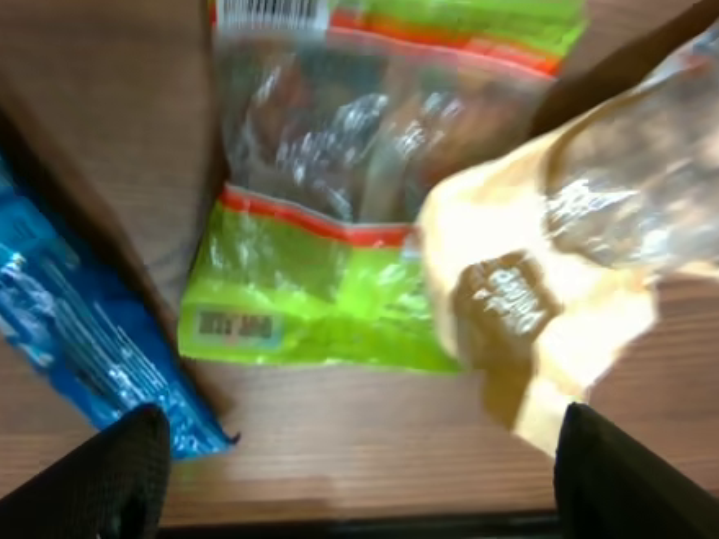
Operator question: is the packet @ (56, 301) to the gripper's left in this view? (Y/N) Y
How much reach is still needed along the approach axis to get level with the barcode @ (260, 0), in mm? approx. 123 millimeters
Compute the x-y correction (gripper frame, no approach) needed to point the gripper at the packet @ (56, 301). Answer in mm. left 115 millimeters, then down 36 millimeters
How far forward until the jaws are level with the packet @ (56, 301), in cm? approx. 10.3 centimeters
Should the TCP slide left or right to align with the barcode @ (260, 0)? left
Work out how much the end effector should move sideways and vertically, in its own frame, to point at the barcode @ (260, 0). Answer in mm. left 31 millimeters, then up 68 millimeters
